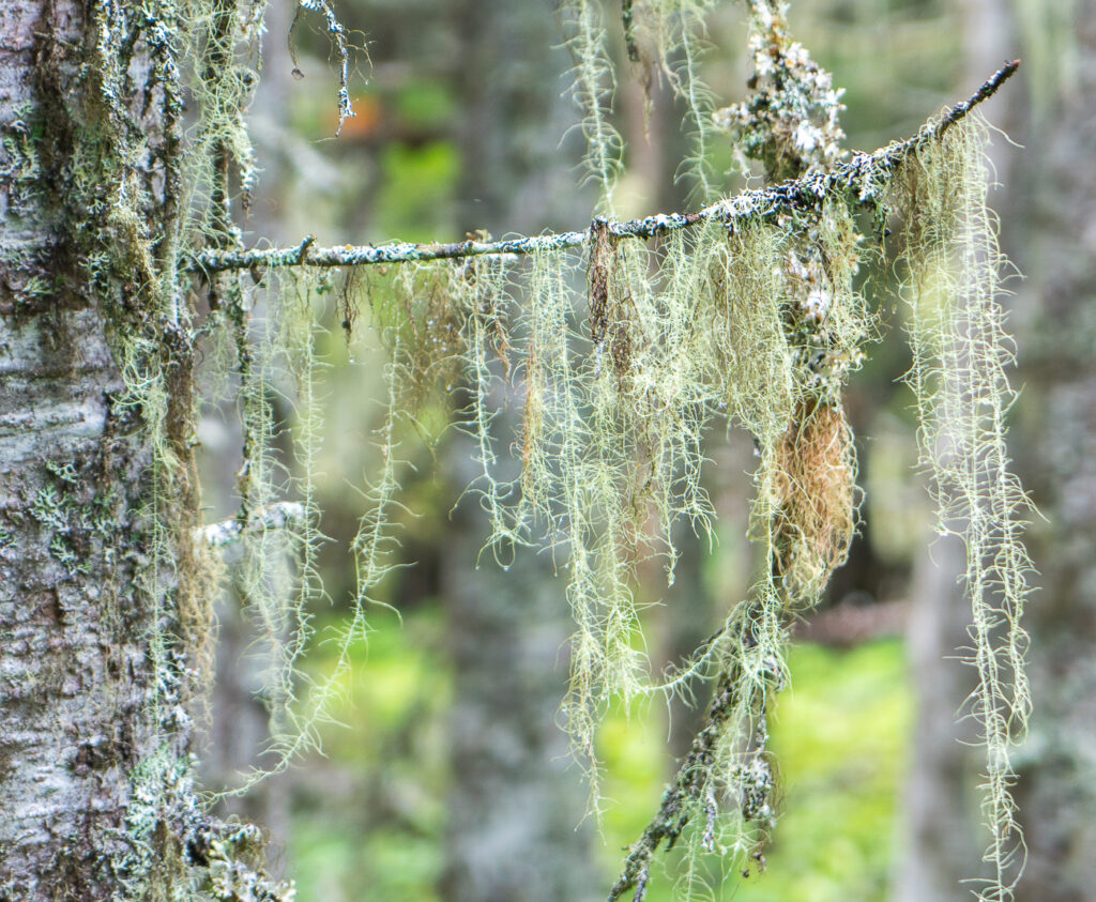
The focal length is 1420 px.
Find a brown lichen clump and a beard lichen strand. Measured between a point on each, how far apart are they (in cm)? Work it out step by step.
Brown lichen clump: at (815, 498), depth: about 74.4 cm
Beard lichen strand: at (480, 412), depth: about 72.4 cm
Difference in the image plane: about 18.0 cm
Depth difference = 74.4 - 72.4 = 2.0 cm
Total distance = sqrt(difference in the image plane^2 + depth difference^2) = sqrt(18.0^2 + 2.0^2) = 18.1 cm
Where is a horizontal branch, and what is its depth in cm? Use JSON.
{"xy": [660, 224], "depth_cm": 70.4}
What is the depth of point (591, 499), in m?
0.753
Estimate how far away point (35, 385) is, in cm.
69.5
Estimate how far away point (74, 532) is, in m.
0.704
